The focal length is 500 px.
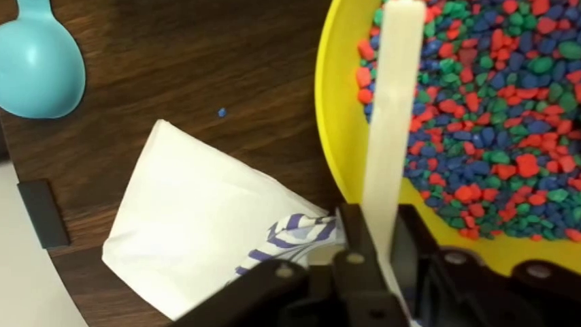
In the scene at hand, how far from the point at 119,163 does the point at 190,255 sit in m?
0.076

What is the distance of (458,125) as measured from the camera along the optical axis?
24.7 cm

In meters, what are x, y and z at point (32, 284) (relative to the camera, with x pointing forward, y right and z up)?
(0.820, -0.430, -0.202)

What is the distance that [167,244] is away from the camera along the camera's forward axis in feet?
1.033

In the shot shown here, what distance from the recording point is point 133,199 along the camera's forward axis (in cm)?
30.6

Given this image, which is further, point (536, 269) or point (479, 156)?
point (479, 156)

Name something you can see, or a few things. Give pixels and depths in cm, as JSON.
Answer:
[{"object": "yellow bowl", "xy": [337, 95], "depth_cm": 22.0}, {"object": "multicoloured content", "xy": [499, 129], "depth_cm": 23.7}, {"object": "turquoise ladle", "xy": [32, 68], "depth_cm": 29.0}, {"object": "pale spoon", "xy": [393, 95], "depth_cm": 14.6}]

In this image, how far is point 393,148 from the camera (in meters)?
0.152

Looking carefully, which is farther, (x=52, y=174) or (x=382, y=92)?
(x=52, y=174)

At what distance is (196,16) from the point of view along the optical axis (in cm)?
28.5

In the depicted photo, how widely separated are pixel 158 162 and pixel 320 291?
199mm

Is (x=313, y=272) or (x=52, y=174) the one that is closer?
(x=313, y=272)

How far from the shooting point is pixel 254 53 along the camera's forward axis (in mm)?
281

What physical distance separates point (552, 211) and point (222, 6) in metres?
0.197

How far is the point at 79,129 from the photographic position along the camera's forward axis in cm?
32.4

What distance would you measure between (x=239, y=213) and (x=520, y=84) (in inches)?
6.55

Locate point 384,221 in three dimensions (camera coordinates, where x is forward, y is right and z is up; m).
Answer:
(0.161, 0.030, -0.019)

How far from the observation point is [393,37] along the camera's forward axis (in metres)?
0.141
